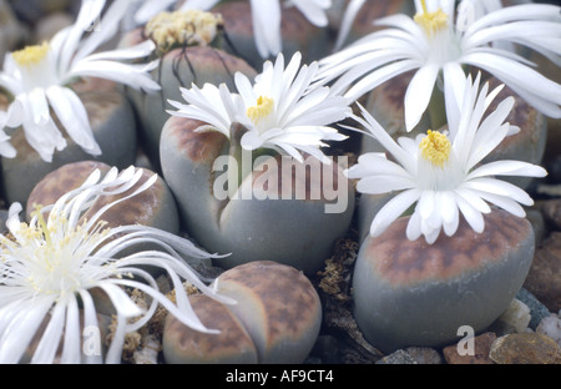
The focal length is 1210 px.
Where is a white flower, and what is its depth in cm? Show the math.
Pixel: (444, 171)
Edges: (359, 191), (539, 166)
Apparent size = sqrt((539 - 359)^2 + (191 - 166)^2) = 182 px
Actual size ≈ 2.7 cm
Depth = focal length * actual size / apparent size = 1210 * 2.7 / 182 = 18.0 cm
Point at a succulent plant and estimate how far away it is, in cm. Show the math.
Pixel: (256, 211)
Edges: (163, 163), (340, 236)
Apparent size = sqrt((340 - 163)^2 + (236 - 163)^2) = 191 px
Actual size ≈ 3.0 cm
Depth = focal length * actual size / apparent size = 1210 * 3.0 / 191 = 19.0 cm
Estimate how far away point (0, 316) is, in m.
0.17
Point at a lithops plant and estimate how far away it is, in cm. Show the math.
Pixel: (443, 228)
Edges: (410, 343), (478, 76)
Apparent size = sqrt((478 - 410)^2 + (343 - 76)^2) = 276 px
Actual size ≈ 4.0 cm
Depth = focal length * actual size / apparent size = 1210 * 4.0 / 276 = 17.5 cm
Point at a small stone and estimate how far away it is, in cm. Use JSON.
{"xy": [476, 350], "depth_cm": 17.9}
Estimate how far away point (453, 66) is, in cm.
20.2
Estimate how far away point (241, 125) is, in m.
0.19
